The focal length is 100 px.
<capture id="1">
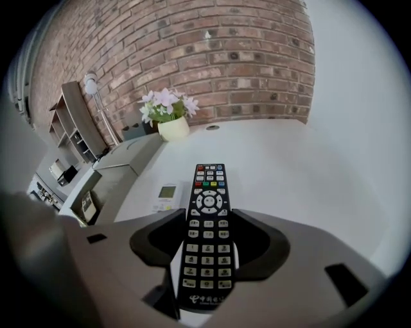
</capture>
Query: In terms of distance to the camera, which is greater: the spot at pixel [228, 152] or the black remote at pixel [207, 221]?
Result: The spot at pixel [228, 152].
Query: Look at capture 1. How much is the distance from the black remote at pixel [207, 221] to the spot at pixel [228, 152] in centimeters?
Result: 20.1cm.
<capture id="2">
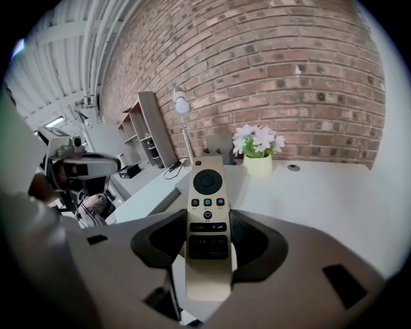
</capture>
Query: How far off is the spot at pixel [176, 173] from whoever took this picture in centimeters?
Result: 58.3cm.
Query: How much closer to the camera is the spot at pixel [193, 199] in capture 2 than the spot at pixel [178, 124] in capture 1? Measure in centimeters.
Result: 24.2cm.
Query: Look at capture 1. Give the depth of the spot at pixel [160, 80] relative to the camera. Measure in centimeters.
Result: 32.6cm.
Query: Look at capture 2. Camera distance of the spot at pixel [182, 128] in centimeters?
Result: 51.6cm.
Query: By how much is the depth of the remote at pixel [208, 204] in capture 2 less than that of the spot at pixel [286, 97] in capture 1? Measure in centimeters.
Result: 24.5cm.
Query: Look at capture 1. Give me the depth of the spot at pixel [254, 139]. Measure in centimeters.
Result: 29.6cm.
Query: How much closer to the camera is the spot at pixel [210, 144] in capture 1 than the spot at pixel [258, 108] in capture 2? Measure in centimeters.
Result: 5.7cm.
